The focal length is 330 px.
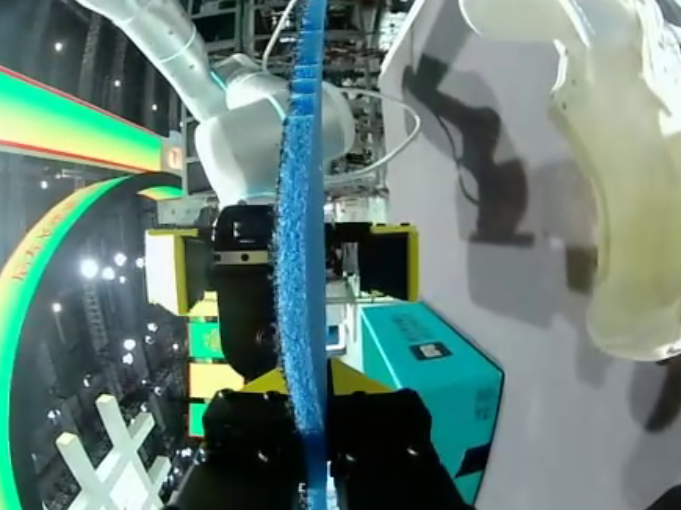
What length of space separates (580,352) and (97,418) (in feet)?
19.66

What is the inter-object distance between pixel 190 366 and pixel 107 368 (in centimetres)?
234.6

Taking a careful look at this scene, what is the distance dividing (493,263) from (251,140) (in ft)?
1.09

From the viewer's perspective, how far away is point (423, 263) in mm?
698

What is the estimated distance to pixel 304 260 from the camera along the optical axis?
0.209ft

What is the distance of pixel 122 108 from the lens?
4392 mm

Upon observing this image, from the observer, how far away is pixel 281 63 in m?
2.16

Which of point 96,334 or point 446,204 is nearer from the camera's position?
point 446,204

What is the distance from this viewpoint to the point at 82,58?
328.0 centimetres

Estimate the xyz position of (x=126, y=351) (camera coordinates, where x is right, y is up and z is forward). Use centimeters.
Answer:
(-378.1, -175.9, 482.0)

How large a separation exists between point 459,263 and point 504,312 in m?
0.14

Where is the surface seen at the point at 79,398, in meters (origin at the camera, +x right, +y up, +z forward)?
(-3.920, -2.239, 3.499)

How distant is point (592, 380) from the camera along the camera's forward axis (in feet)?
0.71

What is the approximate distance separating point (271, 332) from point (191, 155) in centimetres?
236.9

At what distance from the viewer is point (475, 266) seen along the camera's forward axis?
0.46 metres

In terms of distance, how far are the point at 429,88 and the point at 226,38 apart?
227.5 cm

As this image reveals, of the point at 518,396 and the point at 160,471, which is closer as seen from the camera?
the point at 518,396

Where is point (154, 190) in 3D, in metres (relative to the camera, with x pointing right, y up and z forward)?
(-3.521, 1.200, 5.482)

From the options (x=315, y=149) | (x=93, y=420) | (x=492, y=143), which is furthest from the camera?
(x=93, y=420)

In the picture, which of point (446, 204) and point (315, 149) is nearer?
point (315, 149)

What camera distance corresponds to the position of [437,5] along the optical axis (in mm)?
430

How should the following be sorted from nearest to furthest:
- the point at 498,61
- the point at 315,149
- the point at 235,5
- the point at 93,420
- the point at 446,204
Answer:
the point at 315,149
the point at 498,61
the point at 446,204
the point at 235,5
the point at 93,420

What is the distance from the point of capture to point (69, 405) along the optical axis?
10.705ft
